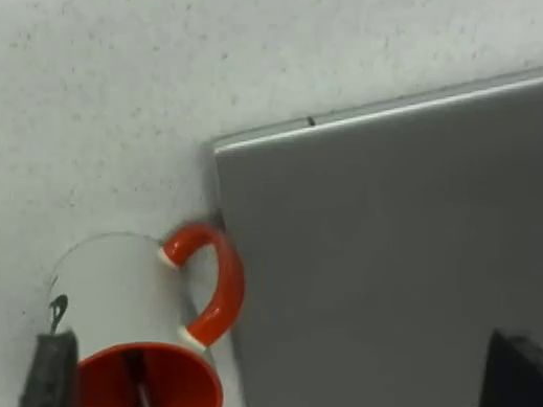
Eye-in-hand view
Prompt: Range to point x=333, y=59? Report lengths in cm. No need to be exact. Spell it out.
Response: Forty centimetres

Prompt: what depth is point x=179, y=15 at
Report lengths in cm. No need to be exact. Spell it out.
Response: Thirty-seven centimetres

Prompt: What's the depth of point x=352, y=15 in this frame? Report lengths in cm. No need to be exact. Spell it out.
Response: Thirty-nine centimetres

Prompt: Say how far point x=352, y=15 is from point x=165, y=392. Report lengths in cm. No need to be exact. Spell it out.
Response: Twenty-one centimetres

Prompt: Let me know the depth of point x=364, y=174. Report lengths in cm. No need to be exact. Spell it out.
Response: Forty-two centimetres

